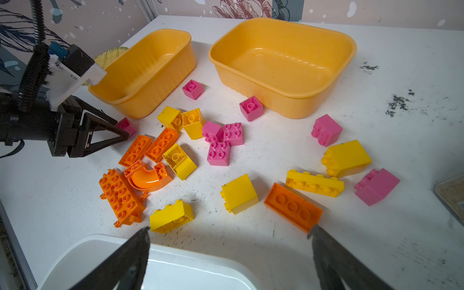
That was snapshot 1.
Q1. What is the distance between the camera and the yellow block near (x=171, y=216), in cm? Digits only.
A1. 21.2

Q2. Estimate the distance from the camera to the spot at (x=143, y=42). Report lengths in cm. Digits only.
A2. 43.9

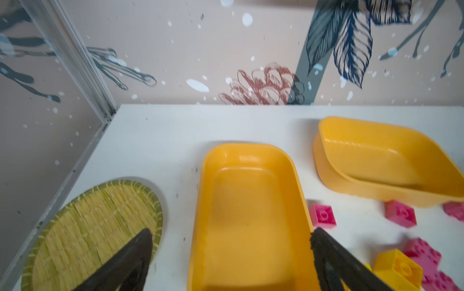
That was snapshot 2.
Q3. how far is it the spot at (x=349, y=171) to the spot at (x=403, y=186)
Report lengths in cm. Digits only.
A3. 11.1

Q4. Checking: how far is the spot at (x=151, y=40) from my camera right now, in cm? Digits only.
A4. 38.7

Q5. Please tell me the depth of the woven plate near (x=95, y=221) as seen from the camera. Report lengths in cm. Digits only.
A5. 27.0

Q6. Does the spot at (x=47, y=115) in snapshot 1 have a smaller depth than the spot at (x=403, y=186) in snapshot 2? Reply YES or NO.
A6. YES.

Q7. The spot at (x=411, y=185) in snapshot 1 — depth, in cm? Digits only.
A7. 20.2

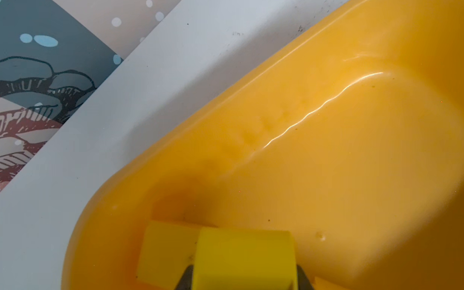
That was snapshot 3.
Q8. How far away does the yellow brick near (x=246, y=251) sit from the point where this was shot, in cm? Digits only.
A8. 8.2

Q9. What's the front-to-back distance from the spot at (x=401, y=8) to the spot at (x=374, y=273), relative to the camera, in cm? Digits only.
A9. 2.4

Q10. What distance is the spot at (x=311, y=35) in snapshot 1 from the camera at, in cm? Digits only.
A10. 30.5

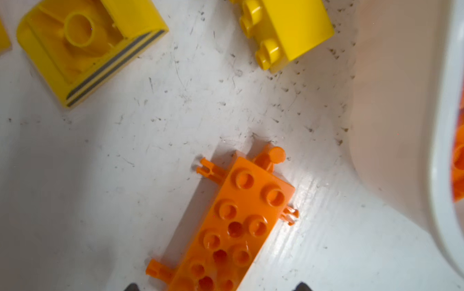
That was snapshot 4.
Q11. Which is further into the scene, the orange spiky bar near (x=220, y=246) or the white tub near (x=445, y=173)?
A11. orange spiky bar

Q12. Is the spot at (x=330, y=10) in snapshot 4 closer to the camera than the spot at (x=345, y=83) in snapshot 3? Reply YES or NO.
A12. YES.

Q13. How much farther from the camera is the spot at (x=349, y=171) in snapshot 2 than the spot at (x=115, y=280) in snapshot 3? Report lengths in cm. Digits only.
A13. 21.0

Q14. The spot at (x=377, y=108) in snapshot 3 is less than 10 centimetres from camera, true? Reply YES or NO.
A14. NO.

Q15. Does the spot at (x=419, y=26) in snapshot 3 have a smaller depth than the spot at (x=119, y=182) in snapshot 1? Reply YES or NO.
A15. YES.

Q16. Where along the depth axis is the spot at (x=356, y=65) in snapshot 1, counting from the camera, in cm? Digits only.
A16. 32.0

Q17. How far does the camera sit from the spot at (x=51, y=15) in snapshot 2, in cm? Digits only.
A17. 32.3

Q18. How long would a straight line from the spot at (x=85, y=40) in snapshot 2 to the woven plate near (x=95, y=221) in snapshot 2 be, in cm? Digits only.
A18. 37.6

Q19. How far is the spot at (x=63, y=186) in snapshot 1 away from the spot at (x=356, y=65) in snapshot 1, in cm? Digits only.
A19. 61.9

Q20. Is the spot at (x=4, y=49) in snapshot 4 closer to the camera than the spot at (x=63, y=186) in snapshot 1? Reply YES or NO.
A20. YES.

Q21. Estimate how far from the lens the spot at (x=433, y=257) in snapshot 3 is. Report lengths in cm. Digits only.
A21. 14.1

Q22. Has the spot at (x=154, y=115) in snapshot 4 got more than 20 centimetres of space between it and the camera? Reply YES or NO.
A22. NO.

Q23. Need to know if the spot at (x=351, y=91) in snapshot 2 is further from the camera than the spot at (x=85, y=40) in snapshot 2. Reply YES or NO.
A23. YES.

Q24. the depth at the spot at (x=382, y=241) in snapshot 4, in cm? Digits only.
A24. 13.8

